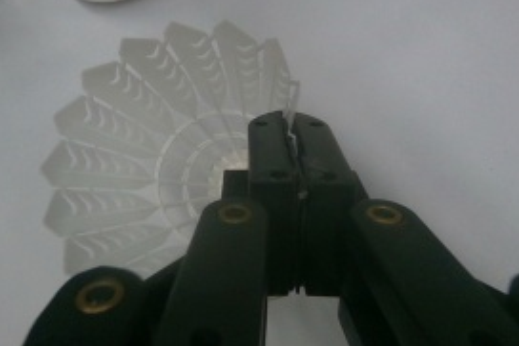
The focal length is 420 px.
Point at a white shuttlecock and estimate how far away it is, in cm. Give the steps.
Pixel: (153, 130)
Endpoints: (65, 251), (235, 28)
Size in the image = sqrt((235 - 65)^2 + (251 - 28)^2) = 280 px
Physical size ≈ 11.0 cm
Distance from the camera = focal length * physical size / size in the image = 420 * 11.0 / 280 = 16.5 cm
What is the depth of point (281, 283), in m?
0.081
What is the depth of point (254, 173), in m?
0.086
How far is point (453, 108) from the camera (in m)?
0.186
